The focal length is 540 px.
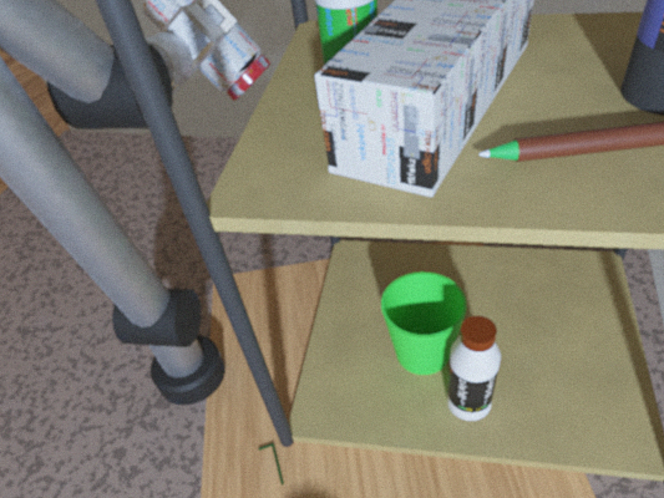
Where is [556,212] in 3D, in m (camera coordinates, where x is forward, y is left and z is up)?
(0.297, -0.126, 0.020)

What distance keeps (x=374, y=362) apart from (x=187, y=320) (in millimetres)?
202

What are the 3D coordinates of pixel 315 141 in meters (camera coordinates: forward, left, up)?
(0.376, 0.011, 0.074)

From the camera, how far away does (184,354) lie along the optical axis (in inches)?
21.52

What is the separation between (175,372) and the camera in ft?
1.837

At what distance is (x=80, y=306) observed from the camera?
2.321ft

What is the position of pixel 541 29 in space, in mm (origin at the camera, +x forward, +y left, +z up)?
(461, -178, 186)

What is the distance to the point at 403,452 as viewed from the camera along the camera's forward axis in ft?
1.673

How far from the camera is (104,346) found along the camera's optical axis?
25.76 inches

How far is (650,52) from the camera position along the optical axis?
1.107 ft

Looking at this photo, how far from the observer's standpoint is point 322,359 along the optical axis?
1.933 feet

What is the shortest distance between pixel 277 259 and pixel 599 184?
1.578 feet

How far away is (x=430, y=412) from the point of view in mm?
526

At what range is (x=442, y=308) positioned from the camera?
0.563 metres
